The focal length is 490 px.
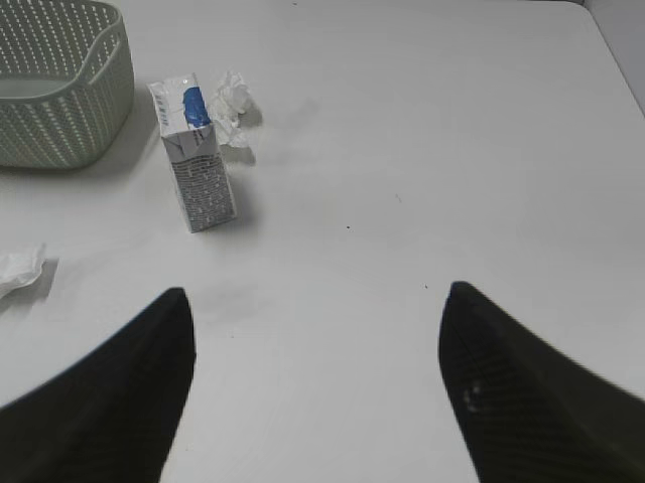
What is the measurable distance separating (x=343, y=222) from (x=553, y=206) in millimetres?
173

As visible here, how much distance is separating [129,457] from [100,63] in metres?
0.420

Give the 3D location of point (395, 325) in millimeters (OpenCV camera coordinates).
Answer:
(49, 71, 344)

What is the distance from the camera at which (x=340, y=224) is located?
1.315 feet

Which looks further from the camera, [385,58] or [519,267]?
[385,58]

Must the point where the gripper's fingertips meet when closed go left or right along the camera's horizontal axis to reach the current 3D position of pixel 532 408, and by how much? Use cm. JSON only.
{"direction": "right", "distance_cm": 3.3}

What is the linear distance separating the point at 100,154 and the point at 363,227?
0.250m

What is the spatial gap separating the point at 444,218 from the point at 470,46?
0.252m

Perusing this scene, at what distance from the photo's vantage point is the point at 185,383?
114 mm

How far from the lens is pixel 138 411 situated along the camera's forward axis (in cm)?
8.8

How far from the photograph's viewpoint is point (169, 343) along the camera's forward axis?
102mm

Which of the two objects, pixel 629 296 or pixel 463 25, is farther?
pixel 463 25

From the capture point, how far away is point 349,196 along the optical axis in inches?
16.53

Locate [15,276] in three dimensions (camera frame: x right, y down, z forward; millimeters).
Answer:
(-220, 38, 356)

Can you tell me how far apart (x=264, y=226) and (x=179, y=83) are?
4.95 inches

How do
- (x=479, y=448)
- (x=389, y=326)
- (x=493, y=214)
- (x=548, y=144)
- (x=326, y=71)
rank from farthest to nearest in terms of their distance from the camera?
(x=326, y=71) > (x=548, y=144) > (x=493, y=214) > (x=389, y=326) > (x=479, y=448)

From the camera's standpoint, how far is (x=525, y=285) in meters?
0.362

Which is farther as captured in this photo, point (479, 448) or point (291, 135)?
point (291, 135)

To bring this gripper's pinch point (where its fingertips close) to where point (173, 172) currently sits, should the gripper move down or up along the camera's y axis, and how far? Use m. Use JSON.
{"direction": "up", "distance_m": 0.061}

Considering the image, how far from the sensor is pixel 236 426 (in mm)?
305

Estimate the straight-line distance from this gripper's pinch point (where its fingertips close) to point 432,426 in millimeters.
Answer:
217

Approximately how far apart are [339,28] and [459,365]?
1.772 feet

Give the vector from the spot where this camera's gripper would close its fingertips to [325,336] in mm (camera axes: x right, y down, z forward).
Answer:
(1, 53, 219)

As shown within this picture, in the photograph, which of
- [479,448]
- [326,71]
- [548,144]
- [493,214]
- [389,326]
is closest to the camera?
[479,448]

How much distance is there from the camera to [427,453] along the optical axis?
0.293 metres

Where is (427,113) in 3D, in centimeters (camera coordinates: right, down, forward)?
(10.1, -10.8, 48.5)

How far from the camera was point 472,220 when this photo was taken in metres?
0.400
